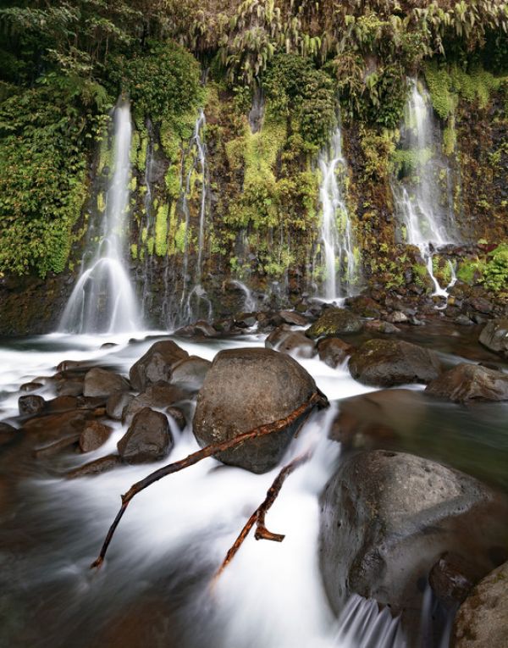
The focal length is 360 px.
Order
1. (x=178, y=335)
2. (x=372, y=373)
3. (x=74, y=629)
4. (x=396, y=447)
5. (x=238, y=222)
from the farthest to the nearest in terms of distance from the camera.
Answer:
(x=238, y=222), (x=178, y=335), (x=372, y=373), (x=396, y=447), (x=74, y=629)

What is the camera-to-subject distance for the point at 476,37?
1126 cm

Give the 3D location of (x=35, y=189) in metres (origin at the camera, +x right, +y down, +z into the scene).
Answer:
(-4.93, -3.04, 8.13)

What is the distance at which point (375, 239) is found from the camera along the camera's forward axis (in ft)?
34.9

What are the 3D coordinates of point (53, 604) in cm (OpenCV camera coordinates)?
(-121, 169, 218)

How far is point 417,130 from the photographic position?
1164 centimetres

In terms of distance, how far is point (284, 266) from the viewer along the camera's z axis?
9.82 meters

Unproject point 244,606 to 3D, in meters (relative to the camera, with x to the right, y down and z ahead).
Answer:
(-0.06, 1.73, 2.20)

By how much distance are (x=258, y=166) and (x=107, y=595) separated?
32.6 ft

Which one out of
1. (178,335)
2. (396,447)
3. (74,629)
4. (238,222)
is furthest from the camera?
(238,222)

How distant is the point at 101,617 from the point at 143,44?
40.3 feet

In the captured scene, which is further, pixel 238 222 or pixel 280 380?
pixel 238 222

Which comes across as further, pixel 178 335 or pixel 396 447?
pixel 178 335

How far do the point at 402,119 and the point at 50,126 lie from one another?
10.0 m

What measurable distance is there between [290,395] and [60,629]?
7.40 feet

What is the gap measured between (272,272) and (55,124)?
624cm

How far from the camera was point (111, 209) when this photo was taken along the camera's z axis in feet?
29.2

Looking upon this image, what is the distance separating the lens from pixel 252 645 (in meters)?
2.01

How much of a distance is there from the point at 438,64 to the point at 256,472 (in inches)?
571

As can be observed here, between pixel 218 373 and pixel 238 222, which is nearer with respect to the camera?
pixel 218 373

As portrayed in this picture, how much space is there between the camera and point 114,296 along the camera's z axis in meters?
8.55

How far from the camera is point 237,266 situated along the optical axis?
377 inches

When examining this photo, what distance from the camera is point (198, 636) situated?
2.03 metres
